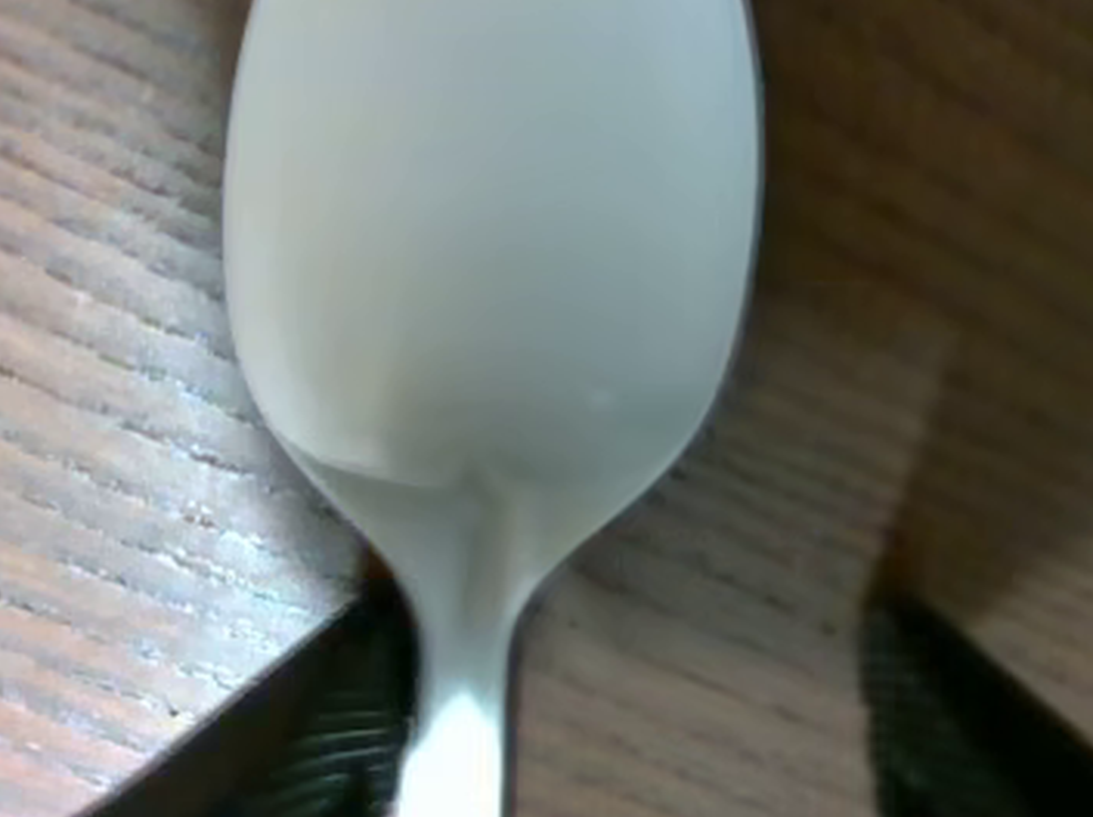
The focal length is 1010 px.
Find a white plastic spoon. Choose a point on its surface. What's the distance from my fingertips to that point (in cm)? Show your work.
Where the fingertips would meet: pixel (613, 652), depth ≈ 9.5 cm
White plastic spoon: pixel (493, 171), depth ≈ 6.8 cm
Ahead = object depth − fingertip depth = 6.8 − 9.5 = -2.7 cm
Right of the fingertips ≈ -0.8 cm
Down from the fingertips ≈ -4.2 cm
Total distance = √(ahead² + right² + down²) = √((-2.7)² + (-0.8)² + (-4.2)²) = 5.1 cm
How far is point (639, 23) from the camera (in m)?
0.064
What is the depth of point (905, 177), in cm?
7.3
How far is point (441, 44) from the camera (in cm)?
6.4
